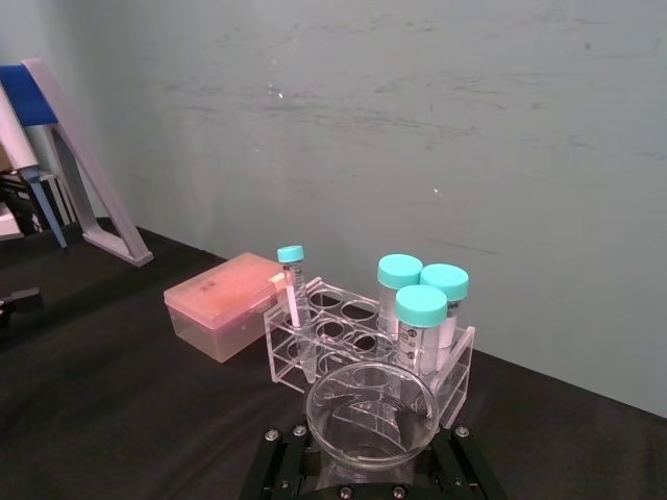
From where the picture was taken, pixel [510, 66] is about 55.0 centimetres away.
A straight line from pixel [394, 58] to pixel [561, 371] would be 57.8 centimetres long.
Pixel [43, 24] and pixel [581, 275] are 154.5 centimetres apart.
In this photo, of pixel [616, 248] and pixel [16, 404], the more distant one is pixel [616, 248].
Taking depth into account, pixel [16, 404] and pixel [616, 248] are 72.3 centimetres apart.
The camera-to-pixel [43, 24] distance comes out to 121.2 centimetres.
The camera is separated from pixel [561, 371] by 67.9 centimetres.
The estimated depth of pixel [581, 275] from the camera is 60.1 centimetres.
